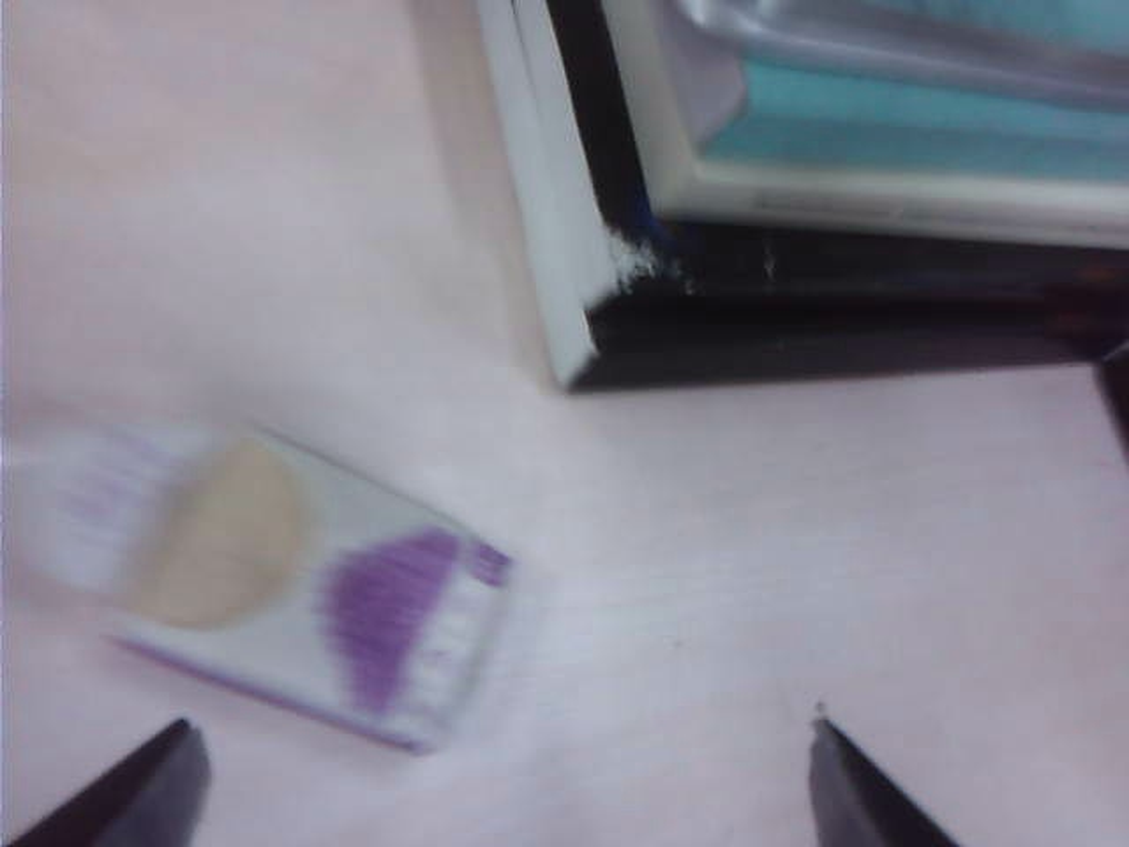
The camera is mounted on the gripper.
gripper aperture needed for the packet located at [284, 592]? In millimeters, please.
55
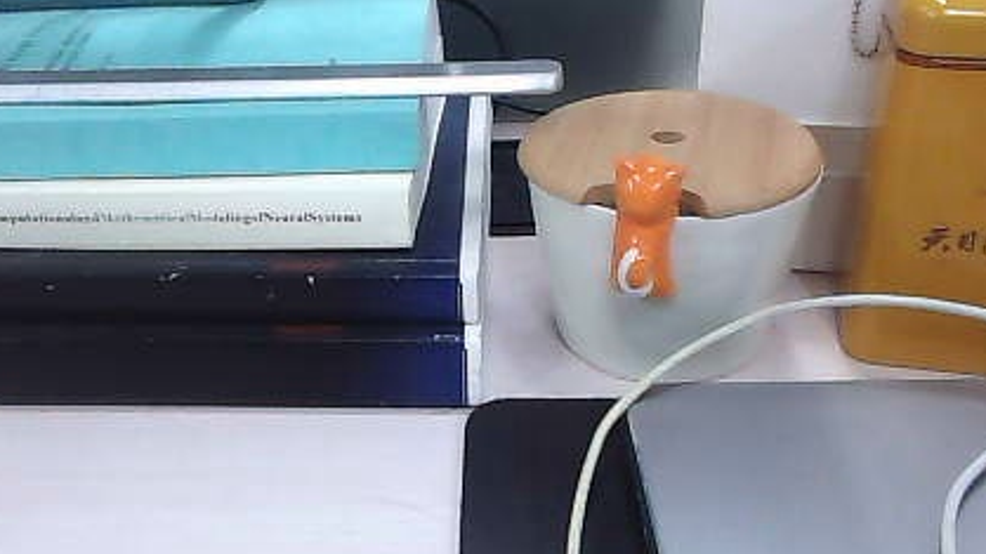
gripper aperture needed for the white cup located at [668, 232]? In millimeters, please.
90
